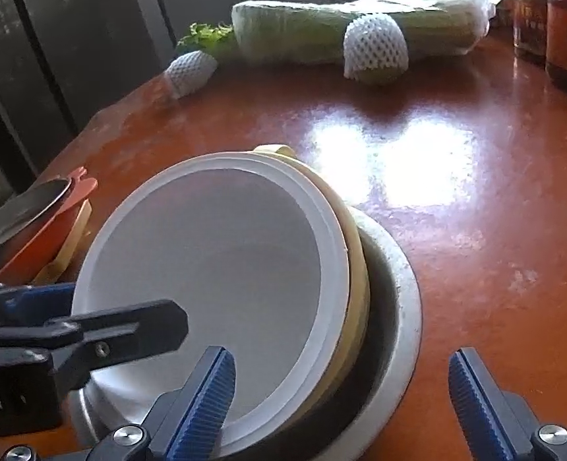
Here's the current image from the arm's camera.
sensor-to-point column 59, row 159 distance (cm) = 48
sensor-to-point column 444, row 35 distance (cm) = 34
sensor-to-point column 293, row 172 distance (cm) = 14
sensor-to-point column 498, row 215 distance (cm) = 21
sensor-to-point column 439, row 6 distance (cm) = 33
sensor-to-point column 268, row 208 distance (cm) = 15
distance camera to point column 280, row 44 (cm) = 44
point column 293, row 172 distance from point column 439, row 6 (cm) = 32
